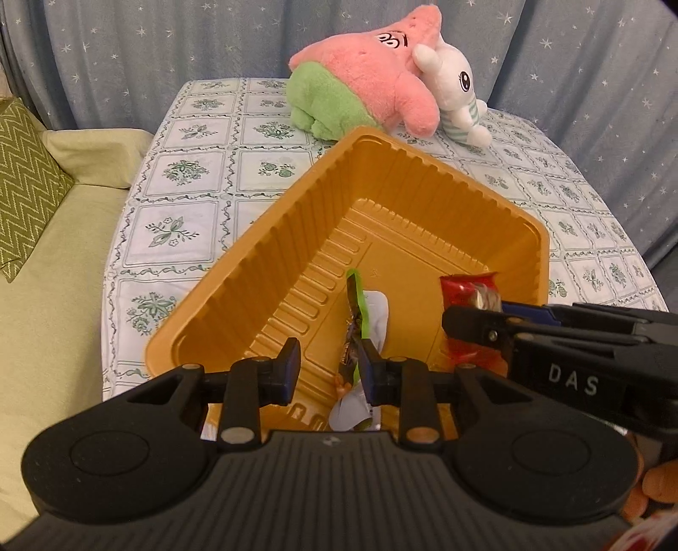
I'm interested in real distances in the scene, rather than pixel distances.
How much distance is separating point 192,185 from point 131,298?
0.137m

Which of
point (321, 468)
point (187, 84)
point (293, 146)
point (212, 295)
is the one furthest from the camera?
point (187, 84)

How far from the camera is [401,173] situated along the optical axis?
285 millimetres

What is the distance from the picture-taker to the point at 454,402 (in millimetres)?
87

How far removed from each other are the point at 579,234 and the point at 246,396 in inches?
19.99

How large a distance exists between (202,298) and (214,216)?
13.4 cm

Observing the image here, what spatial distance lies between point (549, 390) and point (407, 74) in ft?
1.136

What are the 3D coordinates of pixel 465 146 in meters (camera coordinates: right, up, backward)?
(0.212, 0.191, -0.440)

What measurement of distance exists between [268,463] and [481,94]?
2.466 feet

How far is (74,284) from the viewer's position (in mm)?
545

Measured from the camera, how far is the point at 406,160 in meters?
0.274

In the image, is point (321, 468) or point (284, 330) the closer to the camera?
point (321, 468)

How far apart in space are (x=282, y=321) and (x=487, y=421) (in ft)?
0.610

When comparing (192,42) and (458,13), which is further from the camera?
(192,42)

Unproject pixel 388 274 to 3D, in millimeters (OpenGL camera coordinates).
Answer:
(50, -5, -270)

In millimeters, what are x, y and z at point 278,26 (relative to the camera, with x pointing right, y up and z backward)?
(-117, 543, -548)

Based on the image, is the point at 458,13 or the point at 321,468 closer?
the point at 321,468

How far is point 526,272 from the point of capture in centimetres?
23.8

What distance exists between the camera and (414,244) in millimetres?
294

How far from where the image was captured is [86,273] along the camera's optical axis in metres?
0.567

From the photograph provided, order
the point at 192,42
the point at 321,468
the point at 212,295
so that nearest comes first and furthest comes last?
the point at 321,468
the point at 212,295
the point at 192,42

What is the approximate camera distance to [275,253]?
0.211 m

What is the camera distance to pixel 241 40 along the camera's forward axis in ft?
1.824
